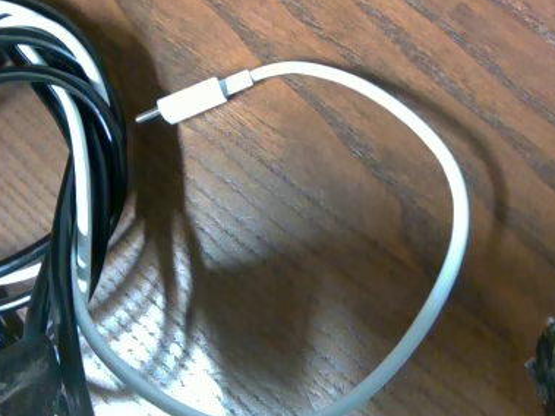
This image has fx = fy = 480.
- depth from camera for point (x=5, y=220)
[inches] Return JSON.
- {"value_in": 5.6}
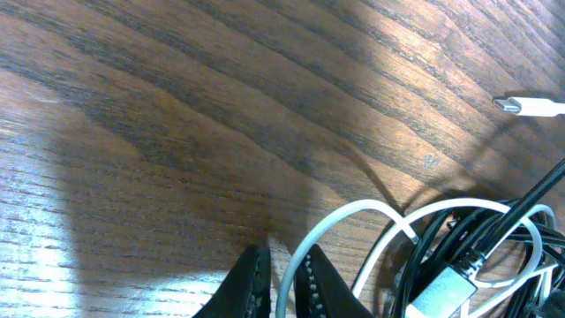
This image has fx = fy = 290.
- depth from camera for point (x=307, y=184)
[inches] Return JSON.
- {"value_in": 4.0}
